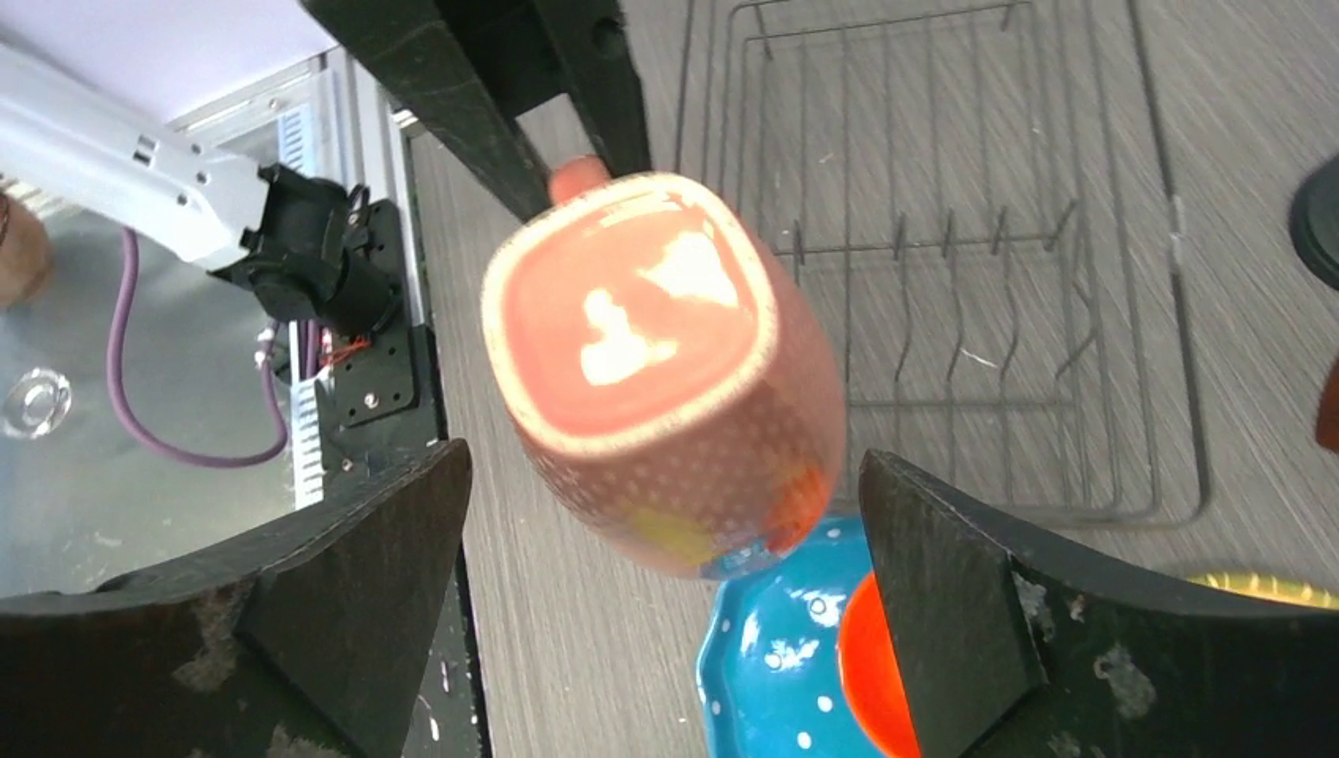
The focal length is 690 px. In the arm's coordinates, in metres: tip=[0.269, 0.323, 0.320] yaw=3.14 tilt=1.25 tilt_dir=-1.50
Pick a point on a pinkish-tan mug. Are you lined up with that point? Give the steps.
Pinkish-tan mug: at (662, 351)
Spot straight below the gripper: (659, 458)
Offset right in the image ≈ 0.009 m
Offset up in the image ≈ 0.009 m
Image right, in the arm's axes = (cos(yaw), sin(yaw)) = (cos(3.14), sin(3.14)) = (-1.000, 0.002)
Image up, in the arm's axes = (-sin(yaw), cos(yaw)) = (-0.002, -1.000)
Move = offset right × image right + offset up × image up = 0.009 × (-1.000, 0.002) + 0.009 × (-0.002, -1.000) = (-0.009, -0.009) m
Goal = tip + move = (0.269, 0.323) + (-0.009, -0.009) = (0.260, 0.314) m
Distance to move = √((-0.009)² + (-0.009)²) = 0.013 m
Lined up (within 0.02 m)? 0.013 < 0.02, so yes
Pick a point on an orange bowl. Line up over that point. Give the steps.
Orange bowl: at (867, 662)
Spot straight below the gripper: (659, 458)
Offset right in the image ≈ 0.050 m
Offset up in the image ≈ -0.049 m
Image right, in the arm's axes = (cos(yaw), sin(yaw)) = (cos(3.14), sin(3.14)) = (-1.000, 0.002)
Image up, in the arm's axes = (-sin(yaw), cos(yaw)) = (-0.002, -1.000)
Move = offset right × image right + offset up × image up = 0.050 × (-1.000, 0.002) + (-0.049) × (-0.002, -1.000) = (-0.050, 0.049) m
Goal = tip + move = (0.269, 0.323) + (-0.050, 0.049) = (0.219, 0.372) m
Distance to move = √((-0.050)² + 0.049²) = 0.070 m
Lined up to begin with (within 0.02 m)? 0.070 ≥ 0.02, so no
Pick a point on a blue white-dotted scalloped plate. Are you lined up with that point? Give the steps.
Blue white-dotted scalloped plate: at (769, 679)
Spot straight below the gripper: (659, 458)
Offset right in the image ≈ -0.006 m, after correcting for the viewing angle (in raw pixels, the point is right of the landing spot)
Offset up in the image ≈ -0.061 m
Image right, in the arm's axes = (cos(yaw), sin(yaw)) = (cos(3.14), sin(3.14)) = (-1.000, 0.002)
Image up, in the arm's axes = (-sin(yaw), cos(yaw)) = (-0.002, -1.000)
Move = offset right × image right + offset up × image up = -0.006 × (-1.000, 0.002) + (-0.061) × (-0.002, -1.000) = (0.006, 0.061) m
Goal = tip + move = (0.269, 0.323) + (0.006, 0.061) = (0.275, 0.384) m
Distance to move = √(0.006² + 0.061²) = 0.061 m
Lined up (within 0.02 m)? 0.061 ≥ 0.02, so no
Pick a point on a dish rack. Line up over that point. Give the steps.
Dish rack: at (927, 138)
Spot straight below the gripper: (659, 458)
Offset right in the image ≈ 0.127 m
Offset up in the image ≈ 0.304 m
Image right, in the arm's axes = (cos(yaw), sin(yaw)) = (cos(3.14), sin(3.14)) = (-1.000, 0.002)
Image up, in the arm's axes = (-sin(yaw), cos(yaw)) = (-0.002, -1.000)
Move = offset right × image right + offset up × image up = 0.127 × (-1.000, 0.002) + 0.304 × (-0.002, -1.000) = (-0.128, -0.304) m
Goal = tip + move = (0.269, 0.323) + (-0.128, -0.304) = (0.141, 0.019) m
Distance to move = √((-0.128)² + (-0.304)²) = 0.330 m
Lined up to begin with (within 0.02 m)? 0.330 ≥ 0.02, so no
